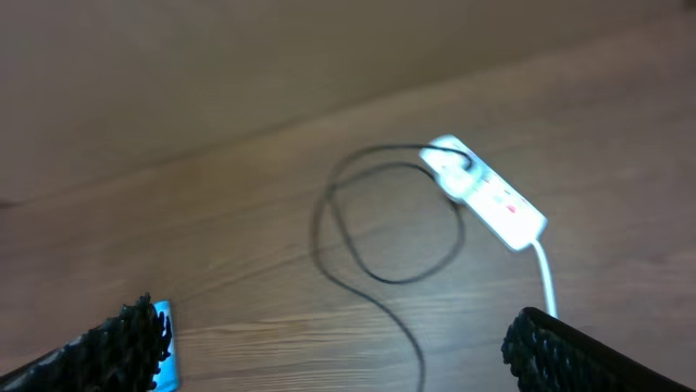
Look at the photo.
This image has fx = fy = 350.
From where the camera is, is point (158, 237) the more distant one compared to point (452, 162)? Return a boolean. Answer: true
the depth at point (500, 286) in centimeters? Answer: about 49.7 cm
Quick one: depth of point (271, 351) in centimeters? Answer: about 56.6 cm
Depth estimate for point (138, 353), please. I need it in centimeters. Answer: about 8.0 cm
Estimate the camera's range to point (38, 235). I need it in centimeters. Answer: about 85.2 cm
